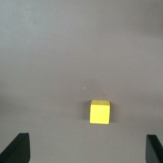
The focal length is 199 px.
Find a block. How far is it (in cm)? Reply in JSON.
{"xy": [100, 112], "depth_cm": 50.7}
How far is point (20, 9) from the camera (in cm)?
53.8
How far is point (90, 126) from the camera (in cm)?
56.3
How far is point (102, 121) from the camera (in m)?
0.508
